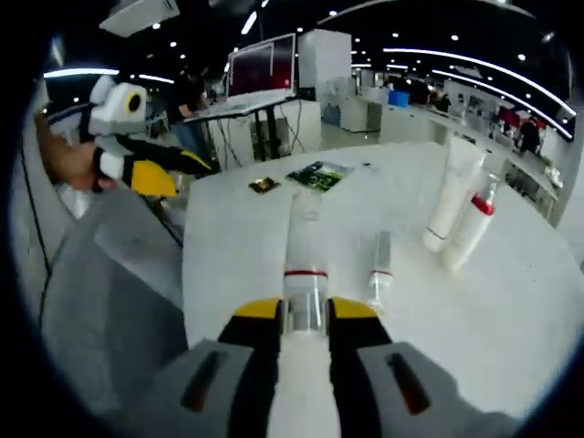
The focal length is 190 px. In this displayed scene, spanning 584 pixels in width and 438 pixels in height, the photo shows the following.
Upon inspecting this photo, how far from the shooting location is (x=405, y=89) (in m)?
3.524

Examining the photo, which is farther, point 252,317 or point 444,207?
point 444,207

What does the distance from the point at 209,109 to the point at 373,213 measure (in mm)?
626

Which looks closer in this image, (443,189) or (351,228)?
(443,189)

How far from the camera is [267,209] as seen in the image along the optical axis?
37.7 cm

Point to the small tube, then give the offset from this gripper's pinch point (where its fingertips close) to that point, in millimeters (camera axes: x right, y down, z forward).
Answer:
(380,265), offset (87, 12, 102)

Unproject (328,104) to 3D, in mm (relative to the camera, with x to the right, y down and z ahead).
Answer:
(547, -2580, 3977)

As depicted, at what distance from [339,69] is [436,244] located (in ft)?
16.091

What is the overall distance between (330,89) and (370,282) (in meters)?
4.600

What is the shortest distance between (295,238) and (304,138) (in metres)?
2.126

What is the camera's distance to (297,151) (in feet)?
7.007

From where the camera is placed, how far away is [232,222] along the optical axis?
0.348 meters

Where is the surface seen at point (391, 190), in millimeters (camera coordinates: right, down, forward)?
(212, -57, 430)

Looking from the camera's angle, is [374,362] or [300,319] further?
[300,319]

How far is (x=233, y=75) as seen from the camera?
626 millimetres

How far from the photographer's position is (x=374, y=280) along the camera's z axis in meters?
0.222

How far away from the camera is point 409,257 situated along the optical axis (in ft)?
0.891

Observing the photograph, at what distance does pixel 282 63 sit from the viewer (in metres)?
0.516
